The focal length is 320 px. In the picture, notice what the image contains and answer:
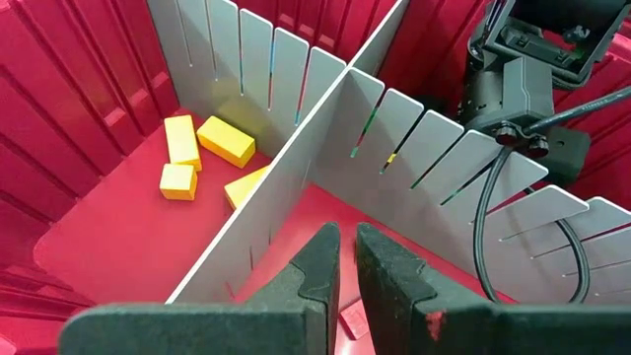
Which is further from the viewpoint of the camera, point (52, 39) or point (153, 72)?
point (153, 72)

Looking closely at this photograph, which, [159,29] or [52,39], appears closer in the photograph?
[52,39]

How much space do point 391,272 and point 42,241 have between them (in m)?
0.354

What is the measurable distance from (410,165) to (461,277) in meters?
0.165

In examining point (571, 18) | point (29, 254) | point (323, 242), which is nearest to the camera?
point (323, 242)

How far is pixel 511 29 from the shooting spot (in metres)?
0.218

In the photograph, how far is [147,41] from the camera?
0.296m

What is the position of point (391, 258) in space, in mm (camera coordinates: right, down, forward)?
(18, 19, 77)

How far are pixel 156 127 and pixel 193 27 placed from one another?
0.146 m

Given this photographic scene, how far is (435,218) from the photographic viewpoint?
29.7 cm

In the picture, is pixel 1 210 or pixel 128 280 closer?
pixel 1 210

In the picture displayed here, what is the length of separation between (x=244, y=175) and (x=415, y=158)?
19.4cm

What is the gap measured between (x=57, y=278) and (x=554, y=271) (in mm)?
428

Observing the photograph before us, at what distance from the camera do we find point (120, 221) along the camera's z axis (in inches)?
12.69

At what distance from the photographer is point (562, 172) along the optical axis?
212 millimetres

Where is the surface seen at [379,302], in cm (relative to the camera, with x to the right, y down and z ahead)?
(1.5, 2.9, 7.6)

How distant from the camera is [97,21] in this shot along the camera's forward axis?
24.8 cm

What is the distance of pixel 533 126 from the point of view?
0.185 meters

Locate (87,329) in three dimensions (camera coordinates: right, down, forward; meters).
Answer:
(-0.026, 0.017, 0.036)

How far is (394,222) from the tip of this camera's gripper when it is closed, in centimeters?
24.6

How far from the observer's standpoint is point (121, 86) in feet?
0.978

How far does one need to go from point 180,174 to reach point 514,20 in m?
0.317

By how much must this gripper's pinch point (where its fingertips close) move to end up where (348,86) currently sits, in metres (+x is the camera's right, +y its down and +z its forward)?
(0.012, -0.087, 0.122)

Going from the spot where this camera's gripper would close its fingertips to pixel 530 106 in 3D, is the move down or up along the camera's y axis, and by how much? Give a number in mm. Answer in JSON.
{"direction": "up", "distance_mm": 61}

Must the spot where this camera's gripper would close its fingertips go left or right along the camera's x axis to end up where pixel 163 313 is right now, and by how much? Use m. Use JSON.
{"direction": "left", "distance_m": 0.027}

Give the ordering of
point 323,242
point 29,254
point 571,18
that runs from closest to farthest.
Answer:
point 323,242
point 571,18
point 29,254

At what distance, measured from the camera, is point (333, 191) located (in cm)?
36.1
